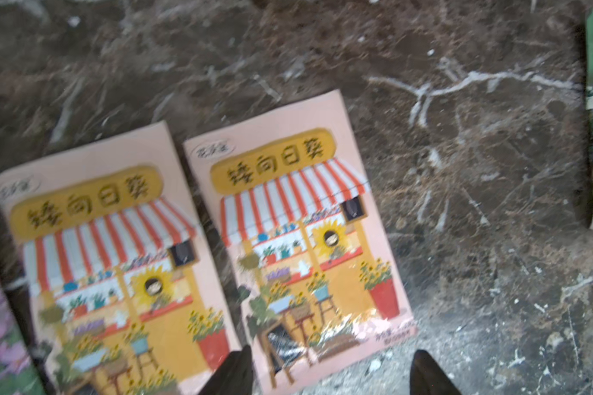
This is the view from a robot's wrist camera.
What's the actual width across the outer pink packet at (277, 168)? Tell me briefly. -> 105 millimetres, roughly.
Please tell me how long the outer pink packet at (277, 168) is. Tell me briefly. -> Maybe 172 millimetres.
